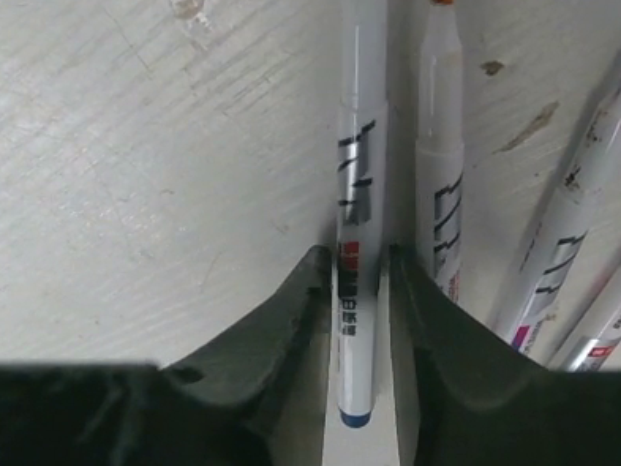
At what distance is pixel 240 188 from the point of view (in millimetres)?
142

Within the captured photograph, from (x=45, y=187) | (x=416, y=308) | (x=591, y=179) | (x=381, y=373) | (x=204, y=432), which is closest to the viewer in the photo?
(x=204, y=432)

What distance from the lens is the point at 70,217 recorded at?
6.01 inches

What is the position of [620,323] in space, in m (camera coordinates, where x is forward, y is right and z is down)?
(0.145, 0.076, 0.022)

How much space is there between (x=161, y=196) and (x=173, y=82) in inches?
1.16

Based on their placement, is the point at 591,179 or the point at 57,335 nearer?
the point at 591,179

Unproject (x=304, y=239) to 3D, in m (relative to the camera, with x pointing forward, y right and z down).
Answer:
(0.149, -0.001, 0.001)

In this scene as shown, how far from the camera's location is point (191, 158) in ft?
0.455

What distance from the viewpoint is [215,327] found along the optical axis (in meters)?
0.171

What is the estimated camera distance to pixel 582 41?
0.367 ft

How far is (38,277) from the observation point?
0.545 ft

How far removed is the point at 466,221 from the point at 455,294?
0.063 ft

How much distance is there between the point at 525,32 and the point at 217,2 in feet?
0.195

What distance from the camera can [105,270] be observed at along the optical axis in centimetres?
16.2

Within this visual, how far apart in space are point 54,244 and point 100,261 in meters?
0.012

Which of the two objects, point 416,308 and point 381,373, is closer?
point 416,308

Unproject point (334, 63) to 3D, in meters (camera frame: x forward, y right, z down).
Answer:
(0.121, 0.005, -0.034)

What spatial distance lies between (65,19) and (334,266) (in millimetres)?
78

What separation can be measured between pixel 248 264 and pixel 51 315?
0.195ft

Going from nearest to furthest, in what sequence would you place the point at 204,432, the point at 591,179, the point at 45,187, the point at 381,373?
the point at 204,432 → the point at 591,179 → the point at 45,187 → the point at 381,373

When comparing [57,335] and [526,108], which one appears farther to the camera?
[57,335]

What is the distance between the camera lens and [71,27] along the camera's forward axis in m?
0.123

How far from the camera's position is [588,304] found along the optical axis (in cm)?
14.9
